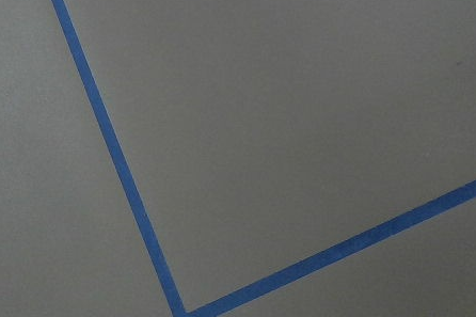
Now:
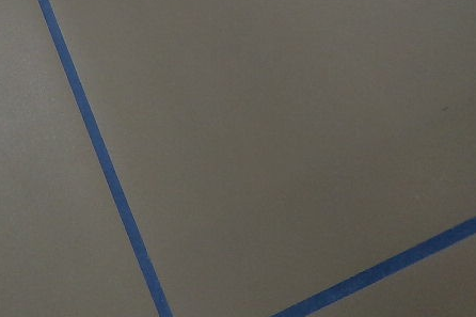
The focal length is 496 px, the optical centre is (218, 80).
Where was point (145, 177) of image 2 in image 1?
[143, 131]
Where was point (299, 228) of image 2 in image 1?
[304, 185]
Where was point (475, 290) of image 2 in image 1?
out of view
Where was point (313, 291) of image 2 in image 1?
[317, 249]
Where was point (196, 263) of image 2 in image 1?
[196, 219]
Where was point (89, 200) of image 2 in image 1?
[84, 154]
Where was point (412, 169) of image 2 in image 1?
[423, 124]
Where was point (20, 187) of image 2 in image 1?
[12, 140]
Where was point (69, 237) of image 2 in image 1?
[63, 192]
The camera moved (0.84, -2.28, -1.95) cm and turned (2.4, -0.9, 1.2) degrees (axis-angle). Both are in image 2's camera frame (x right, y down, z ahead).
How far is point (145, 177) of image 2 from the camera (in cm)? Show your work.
Same point in image 1: (143, 131)
Lens distortion: small
Without the rotation = (143, 131) rotated by (-2.4, 0.9, -1.2) degrees = (152, 153)
Disparity in y = 153 - 177 = -24 px
Pixels from centre = 153 - 80 = 73 px
Depth = (focal length · move down - pixels from centre · move ahead) / disparity = (496 · (-2.28) - 73 · (-1.95)) / (-24) = (-1130.88 - (-142.35)) / (-24) = -988.53 / (-24) = 41.2 cm
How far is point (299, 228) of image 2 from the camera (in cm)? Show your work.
Same point in image 1: (304, 185)
Lens distortion: small
Without the rotation = (304, 185) rotated by (-2.4, 0.9, -1.2) degrees = (315, 205)
Disparity in y = 205 - 228 = -23 px
Pixels from centre = 205 - 80 = 125 px
Depth = (focal length · move down - pixels from centre · move ahead) / disparity = (496 · (-2.28) - 125 · (-1.95)) / (-23) = (-1130.88 - (-243.75)) / (-23) = -887.13 / (-23) = 38.6 cm
